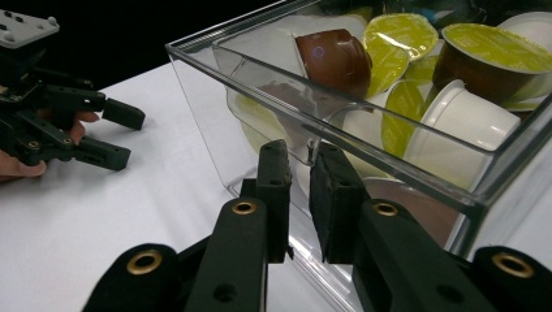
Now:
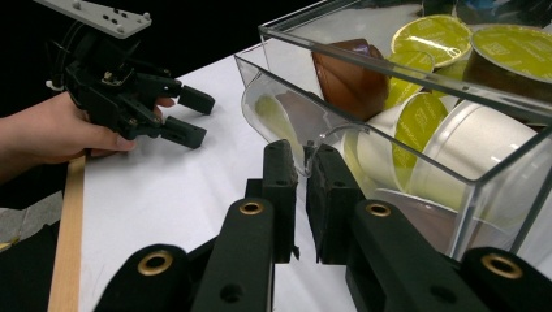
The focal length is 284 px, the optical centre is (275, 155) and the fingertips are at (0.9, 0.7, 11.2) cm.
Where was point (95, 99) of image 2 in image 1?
out of view
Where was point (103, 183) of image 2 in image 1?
[6, 213]
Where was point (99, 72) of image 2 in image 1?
out of view
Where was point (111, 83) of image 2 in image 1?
[6, 99]
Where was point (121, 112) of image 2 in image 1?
[17, 134]
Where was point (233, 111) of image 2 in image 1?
[166, 125]
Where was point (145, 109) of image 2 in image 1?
[53, 129]
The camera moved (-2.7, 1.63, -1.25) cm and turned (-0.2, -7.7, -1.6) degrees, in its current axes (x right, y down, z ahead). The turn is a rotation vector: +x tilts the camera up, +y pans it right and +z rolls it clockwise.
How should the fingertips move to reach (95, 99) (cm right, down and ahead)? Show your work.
Same point in image 1: out of view, so can't triangulate
Depth ≈ 24.8 cm
Right of the camera ≈ -15.9 cm
Down from the camera ≈ -5.0 cm
Offset = (right, down, depth) − fingertips = (-15.9, -5.0, 24.8) − (0.9, 0.7, 11.2) = (-16.8, -5.7, 13.6) cm
Would the fingertips close on that exact spot? no
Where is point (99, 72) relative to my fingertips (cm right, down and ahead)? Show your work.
Same point in image 1: out of view, so can't triangulate
Depth ≈ 26.3 cm
Right of the camera ≈ -16.5 cm
Down from the camera ≈ -7.8 cm
Offset = (right, down, depth) − fingertips = (-16.5, -7.8, 26.3) − (0.9, 0.7, 11.2) = (-17.4, -8.5, 15.1) cm
Would the fingertips close on that exact spot? no
